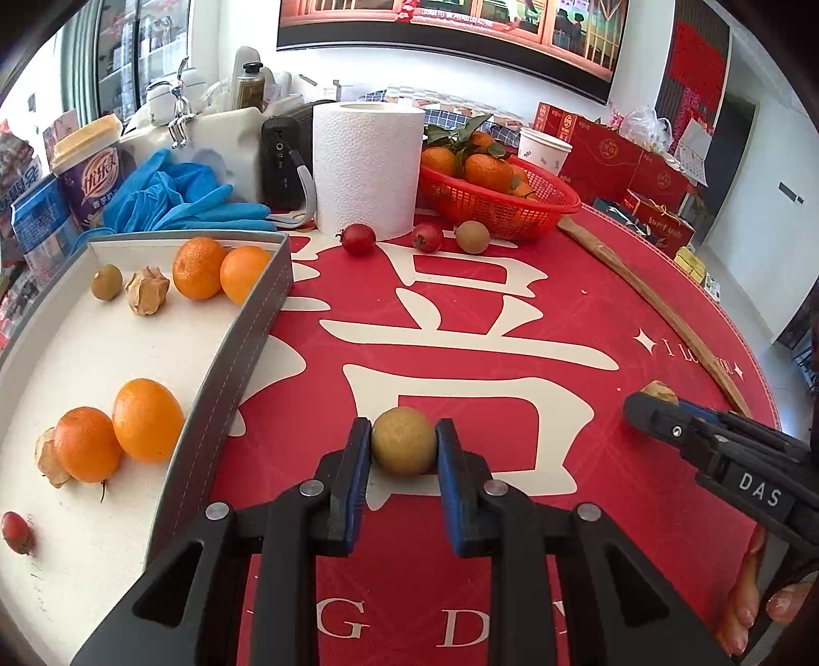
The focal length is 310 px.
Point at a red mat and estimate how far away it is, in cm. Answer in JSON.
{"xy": [512, 308], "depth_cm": 19.2}
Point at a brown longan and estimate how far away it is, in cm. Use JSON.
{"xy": [403, 449], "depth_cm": 10.5}
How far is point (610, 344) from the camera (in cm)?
18.4
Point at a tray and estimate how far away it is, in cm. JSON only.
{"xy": [225, 359], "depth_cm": 11.0}
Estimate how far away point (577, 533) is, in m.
0.059
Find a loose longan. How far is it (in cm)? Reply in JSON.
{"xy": [472, 236], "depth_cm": 21.0}
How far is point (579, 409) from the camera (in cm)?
14.8
